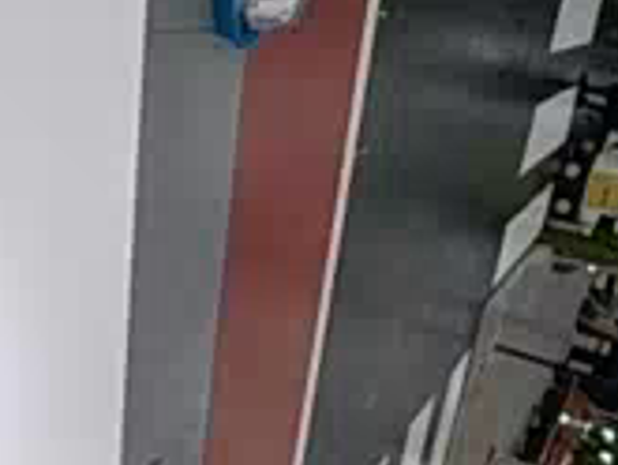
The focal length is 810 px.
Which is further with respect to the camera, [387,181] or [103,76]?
[387,181]

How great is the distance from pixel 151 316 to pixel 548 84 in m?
5.196

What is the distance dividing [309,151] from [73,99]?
2.399 meters

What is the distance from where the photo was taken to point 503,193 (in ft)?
20.279

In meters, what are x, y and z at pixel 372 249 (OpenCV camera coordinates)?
(0.271, 0.080, 3.740)

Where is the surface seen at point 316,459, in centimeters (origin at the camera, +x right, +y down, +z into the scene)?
(2.8, 107.4, 382.7)

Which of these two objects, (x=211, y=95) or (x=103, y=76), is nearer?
(x=103, y=76)

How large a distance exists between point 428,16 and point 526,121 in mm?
2818

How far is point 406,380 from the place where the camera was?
196.46 inches

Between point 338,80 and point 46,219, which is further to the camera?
point 338,80

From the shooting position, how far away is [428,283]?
4858mm

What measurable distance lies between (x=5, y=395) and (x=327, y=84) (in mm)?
2468

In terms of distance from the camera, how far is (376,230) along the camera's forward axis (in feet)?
12.254

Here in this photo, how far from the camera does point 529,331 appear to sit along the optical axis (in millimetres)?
8550

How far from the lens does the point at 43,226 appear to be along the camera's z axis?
0.433 m

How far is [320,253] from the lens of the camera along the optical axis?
10.365 ft

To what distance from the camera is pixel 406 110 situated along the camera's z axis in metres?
3.655

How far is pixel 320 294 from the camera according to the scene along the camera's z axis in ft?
10.764

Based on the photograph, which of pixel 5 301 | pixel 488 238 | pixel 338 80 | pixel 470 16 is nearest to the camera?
pixel 5 301

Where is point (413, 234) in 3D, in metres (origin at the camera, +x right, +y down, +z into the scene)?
(0.519, 0.016, 4.313)

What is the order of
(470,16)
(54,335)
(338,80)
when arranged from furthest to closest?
(470,16)
(338,80)
(54,335)

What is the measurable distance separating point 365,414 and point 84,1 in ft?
13.583

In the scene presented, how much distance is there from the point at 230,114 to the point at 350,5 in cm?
79.2
